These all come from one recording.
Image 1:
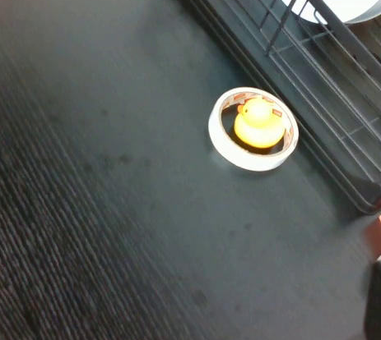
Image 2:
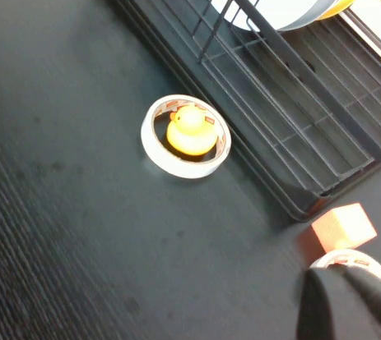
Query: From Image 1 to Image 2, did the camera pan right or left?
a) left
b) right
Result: b
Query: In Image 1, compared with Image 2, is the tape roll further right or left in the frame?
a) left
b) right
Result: b
